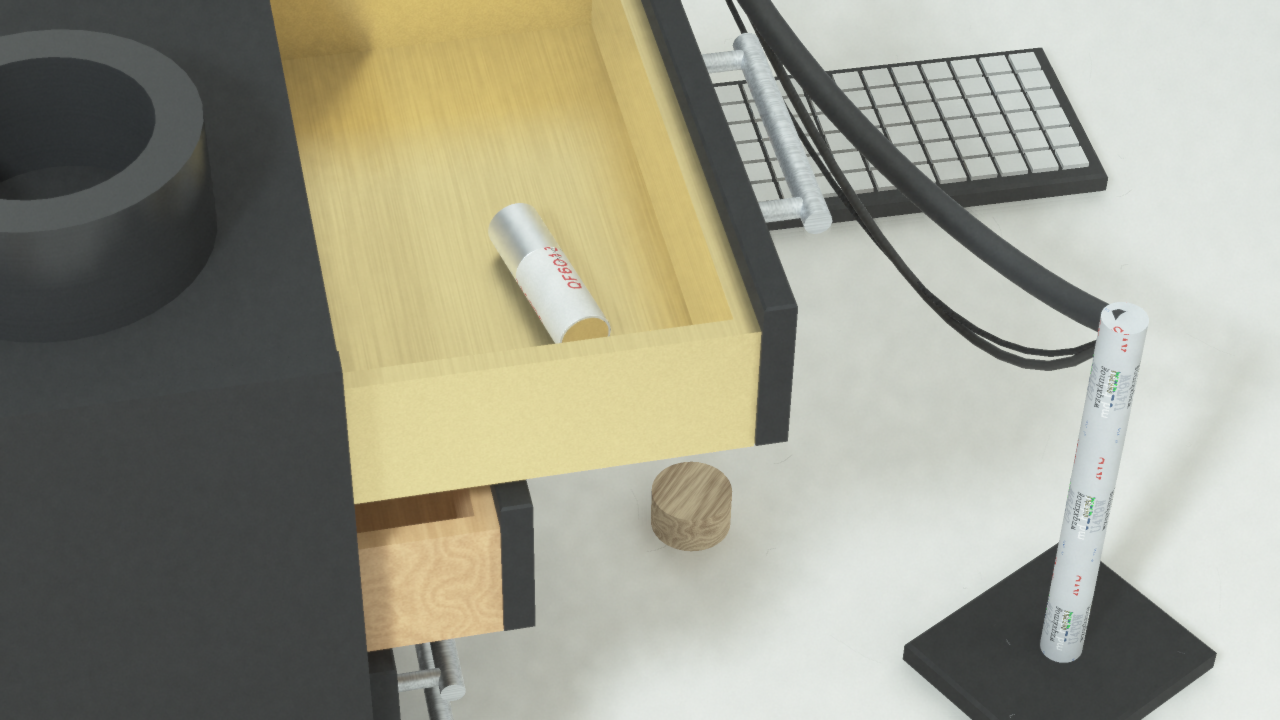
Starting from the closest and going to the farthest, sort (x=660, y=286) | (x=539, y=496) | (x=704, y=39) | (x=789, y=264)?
(x=660, y=286), (x=539, y=496), (x=789, y=264), (x=704, y=39)

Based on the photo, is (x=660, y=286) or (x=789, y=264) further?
(x=789, y=264)

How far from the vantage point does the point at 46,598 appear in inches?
35.35

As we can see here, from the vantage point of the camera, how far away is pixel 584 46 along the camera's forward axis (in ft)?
3.650

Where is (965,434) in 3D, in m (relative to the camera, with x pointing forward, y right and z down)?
(1.420, 0.177, 0.040)

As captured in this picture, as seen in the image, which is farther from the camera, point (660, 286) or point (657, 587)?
point (657, 587)

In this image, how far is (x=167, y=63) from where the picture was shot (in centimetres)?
89.4

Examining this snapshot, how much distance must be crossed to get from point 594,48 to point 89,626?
34.7cm

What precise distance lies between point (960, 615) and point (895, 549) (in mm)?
65

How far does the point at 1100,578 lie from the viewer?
132.6 centimetres

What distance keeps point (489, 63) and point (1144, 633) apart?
17.85 inches

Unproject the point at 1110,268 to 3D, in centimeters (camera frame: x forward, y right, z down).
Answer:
(152.0, 27.3, -5.3)

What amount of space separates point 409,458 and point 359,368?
0.068 meters

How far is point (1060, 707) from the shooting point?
126.6 cm

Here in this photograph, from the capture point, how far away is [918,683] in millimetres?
1294

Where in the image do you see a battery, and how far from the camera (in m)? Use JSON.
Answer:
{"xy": [546, 275], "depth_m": 0.976}

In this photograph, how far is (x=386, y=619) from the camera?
968mm

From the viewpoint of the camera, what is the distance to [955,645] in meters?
1.293
